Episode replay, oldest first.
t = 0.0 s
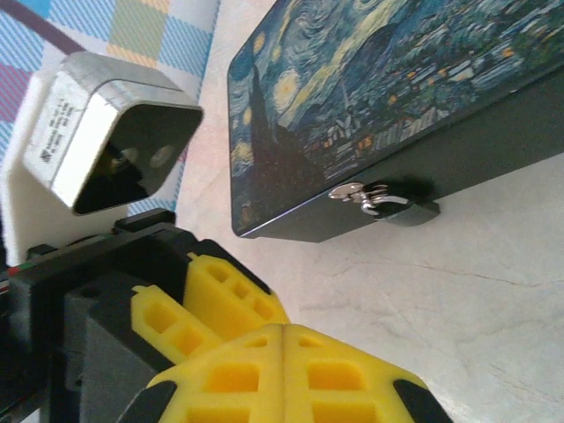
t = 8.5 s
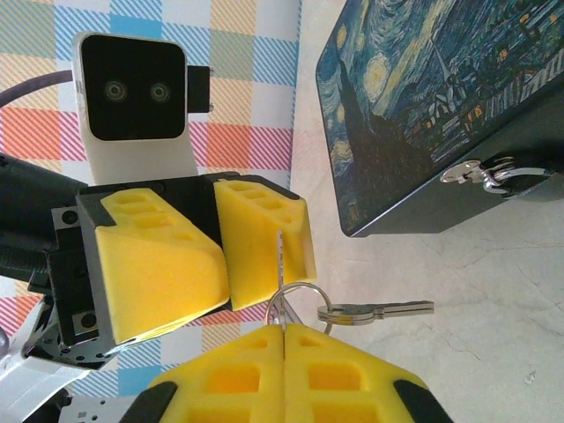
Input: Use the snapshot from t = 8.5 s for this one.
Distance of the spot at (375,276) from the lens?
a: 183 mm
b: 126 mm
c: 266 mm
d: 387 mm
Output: d
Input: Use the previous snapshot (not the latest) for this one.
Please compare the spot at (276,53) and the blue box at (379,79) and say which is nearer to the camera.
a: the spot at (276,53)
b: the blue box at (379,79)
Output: b
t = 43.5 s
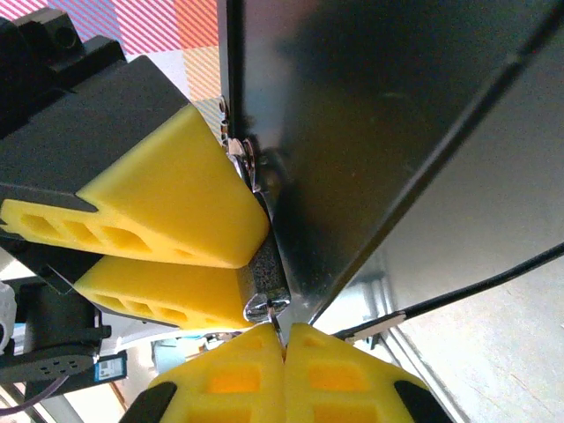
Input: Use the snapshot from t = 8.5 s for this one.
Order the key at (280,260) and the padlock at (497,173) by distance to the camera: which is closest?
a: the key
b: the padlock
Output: a
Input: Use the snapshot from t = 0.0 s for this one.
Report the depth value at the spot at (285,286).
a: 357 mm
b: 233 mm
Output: a
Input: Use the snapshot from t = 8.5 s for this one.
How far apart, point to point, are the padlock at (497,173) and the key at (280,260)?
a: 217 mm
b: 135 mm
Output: b
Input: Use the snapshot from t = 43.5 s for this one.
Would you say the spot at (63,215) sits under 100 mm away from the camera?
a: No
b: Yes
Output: b
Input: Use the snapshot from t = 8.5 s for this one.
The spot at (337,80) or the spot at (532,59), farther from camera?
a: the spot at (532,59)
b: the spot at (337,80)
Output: b
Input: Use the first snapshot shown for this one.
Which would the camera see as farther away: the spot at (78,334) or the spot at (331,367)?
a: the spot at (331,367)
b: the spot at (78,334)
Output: b
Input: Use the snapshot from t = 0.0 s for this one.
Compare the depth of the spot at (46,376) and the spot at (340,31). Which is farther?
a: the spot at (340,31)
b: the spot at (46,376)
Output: a
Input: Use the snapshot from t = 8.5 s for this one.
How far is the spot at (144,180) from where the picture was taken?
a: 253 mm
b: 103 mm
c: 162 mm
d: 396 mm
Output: c
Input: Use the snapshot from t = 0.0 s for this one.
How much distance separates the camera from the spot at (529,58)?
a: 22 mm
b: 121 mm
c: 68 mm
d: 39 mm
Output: b
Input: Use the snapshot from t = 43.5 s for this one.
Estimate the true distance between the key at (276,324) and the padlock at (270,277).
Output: 14 mm
